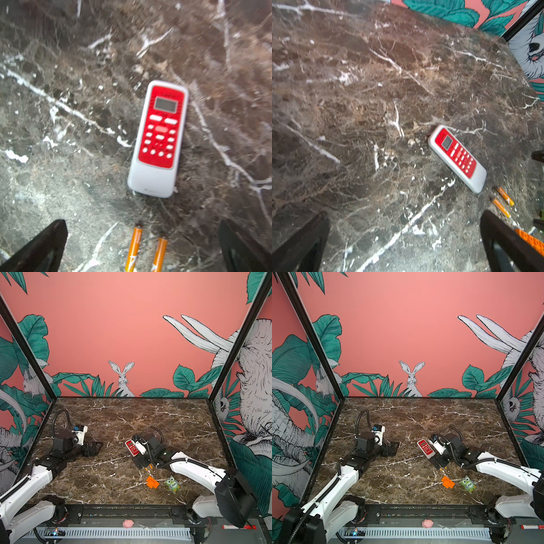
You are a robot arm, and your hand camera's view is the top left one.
Query: vertical distance from gripper axis to the batteries at x=134, y=250 (tool frame)?
Result: Move 8.8 cm down.
Query: How far does the arm still need to advance before the fingertips are even with the batteries at x=134, y=250?
Result: 3.8 cm more.
Query: what sideways move puts the gripper in line with the batteries at x=134, y=250?
Result: Probably 0.6 cm to the left.
